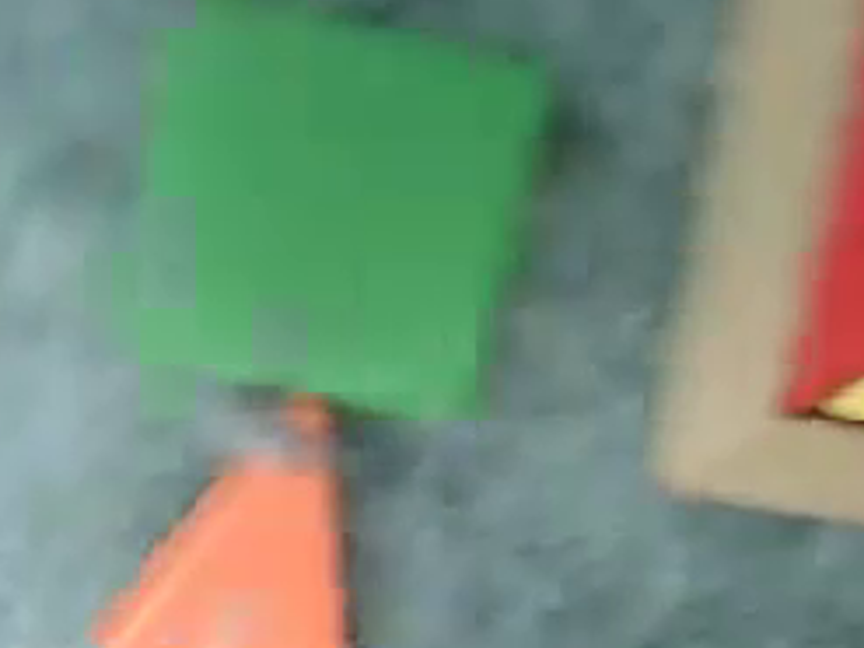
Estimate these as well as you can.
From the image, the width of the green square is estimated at 34 millimeters.
